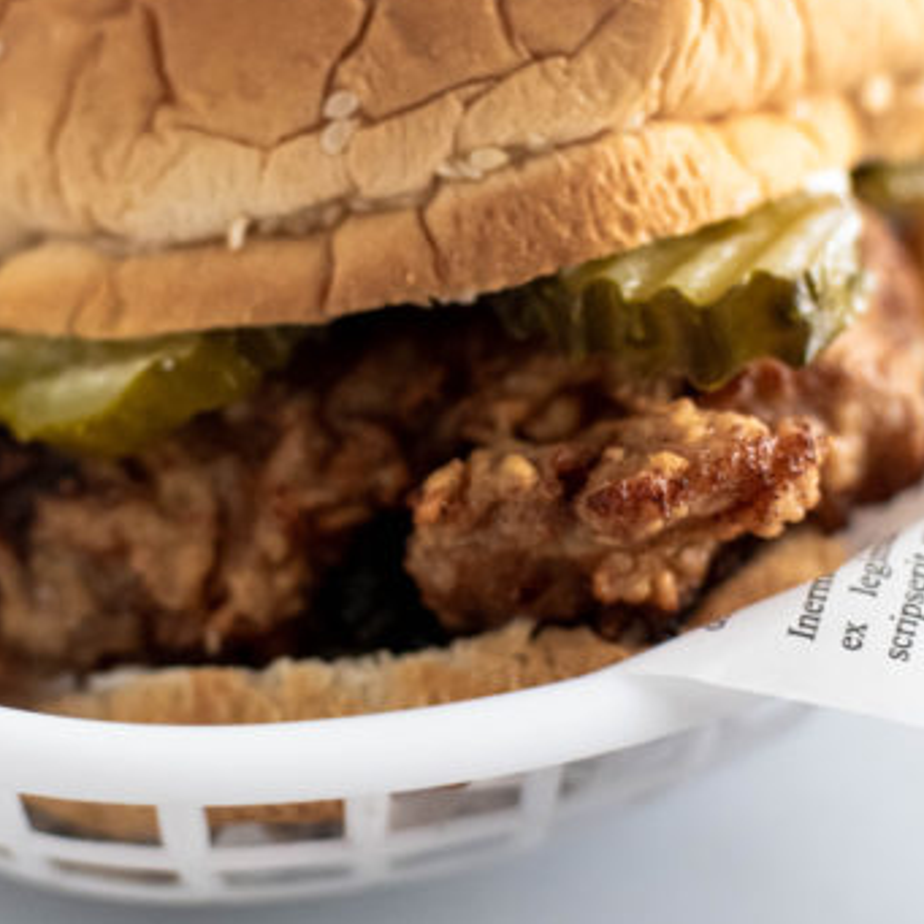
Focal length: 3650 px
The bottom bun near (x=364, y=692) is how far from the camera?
Looks like 32.6 cm.
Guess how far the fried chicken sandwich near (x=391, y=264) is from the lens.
It's about 32.5 cm away.
